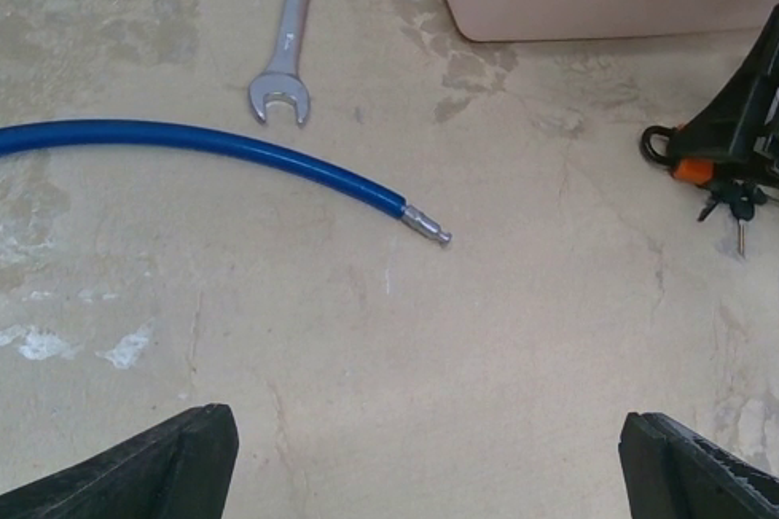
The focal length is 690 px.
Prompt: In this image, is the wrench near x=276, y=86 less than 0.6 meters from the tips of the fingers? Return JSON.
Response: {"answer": true}

